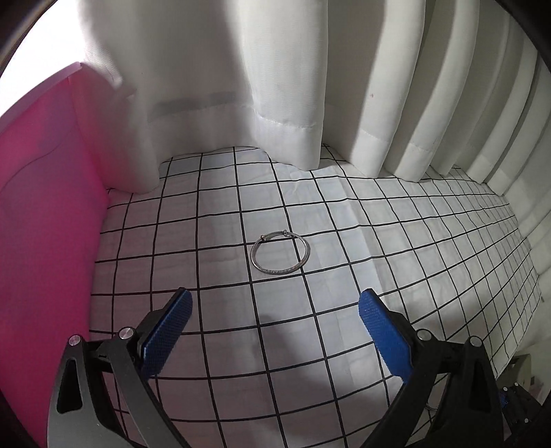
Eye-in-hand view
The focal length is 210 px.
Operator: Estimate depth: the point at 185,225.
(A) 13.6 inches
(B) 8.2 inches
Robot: (B) 8.2 inches
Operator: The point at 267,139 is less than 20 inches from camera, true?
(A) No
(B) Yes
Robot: (B) Yes
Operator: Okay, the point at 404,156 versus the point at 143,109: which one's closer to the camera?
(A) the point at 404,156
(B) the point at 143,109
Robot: (B) the point at 143,109
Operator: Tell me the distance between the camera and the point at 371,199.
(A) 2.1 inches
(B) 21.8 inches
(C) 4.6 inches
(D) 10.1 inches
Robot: (D) 10.1 inches
